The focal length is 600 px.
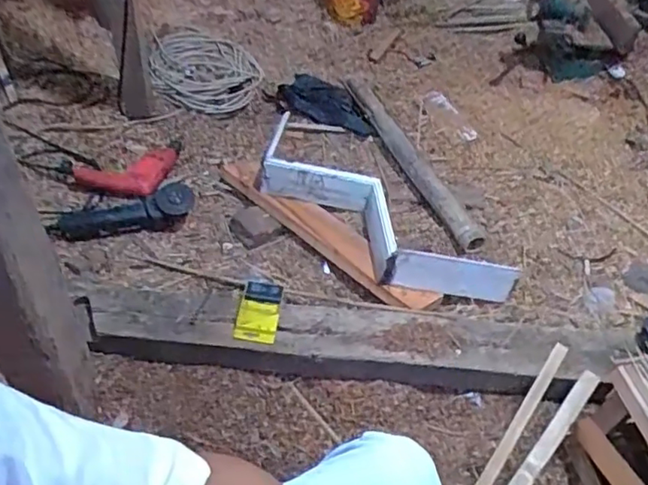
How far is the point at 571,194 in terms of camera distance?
1.456 meters

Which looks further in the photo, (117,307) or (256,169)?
(256,169)

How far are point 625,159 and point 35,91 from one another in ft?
5.150

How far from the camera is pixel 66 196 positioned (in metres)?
1.348

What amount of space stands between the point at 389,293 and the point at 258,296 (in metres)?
0.258

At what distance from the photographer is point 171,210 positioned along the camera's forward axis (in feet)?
4.224

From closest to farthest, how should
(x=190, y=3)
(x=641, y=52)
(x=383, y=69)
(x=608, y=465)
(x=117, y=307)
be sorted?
(x=608, y=465) → (x=117, y=307) → (x=641, y=52) → (x=383, y=69) → (x=190, y=3)

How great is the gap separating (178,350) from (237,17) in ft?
4.504

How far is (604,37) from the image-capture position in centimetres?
158.1

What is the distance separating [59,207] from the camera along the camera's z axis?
4.358 feet

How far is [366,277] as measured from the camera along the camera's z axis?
1178 millimetres

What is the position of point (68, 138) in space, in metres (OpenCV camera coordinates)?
(-0.631, -0.258, 1.491)

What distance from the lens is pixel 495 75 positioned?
5.915ft

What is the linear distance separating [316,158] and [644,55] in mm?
918

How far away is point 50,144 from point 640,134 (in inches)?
57.90

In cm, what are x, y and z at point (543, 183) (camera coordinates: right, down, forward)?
(53.1, -14.3, 146.0)

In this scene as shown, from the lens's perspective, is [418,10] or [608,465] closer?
[608,465]

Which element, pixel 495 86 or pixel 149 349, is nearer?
pixel 149 349

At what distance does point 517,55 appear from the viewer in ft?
5.955

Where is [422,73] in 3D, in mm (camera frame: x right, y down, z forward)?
(296, -505, 1804)

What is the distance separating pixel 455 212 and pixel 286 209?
36.9cm

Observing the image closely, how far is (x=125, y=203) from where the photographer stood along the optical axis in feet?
4.323

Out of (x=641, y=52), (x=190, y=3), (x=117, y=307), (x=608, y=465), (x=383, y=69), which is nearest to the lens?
(x=608, y=465)
